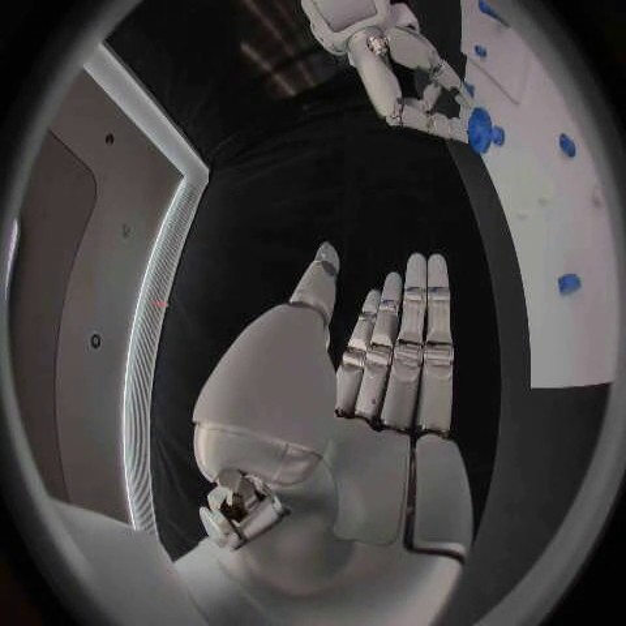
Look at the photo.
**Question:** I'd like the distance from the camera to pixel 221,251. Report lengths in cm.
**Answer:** The depth is 96 cm.

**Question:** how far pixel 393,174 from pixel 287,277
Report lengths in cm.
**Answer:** About 64 cm, straight-line.

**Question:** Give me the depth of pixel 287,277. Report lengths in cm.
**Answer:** 74 cm from the camera.

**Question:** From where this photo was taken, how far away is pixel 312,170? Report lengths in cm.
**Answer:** Roughly 89 cm.

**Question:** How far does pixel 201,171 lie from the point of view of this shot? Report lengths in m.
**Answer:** Pixel 201,171 sits about 1.28 m away.

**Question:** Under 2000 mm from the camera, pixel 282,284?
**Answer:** yes

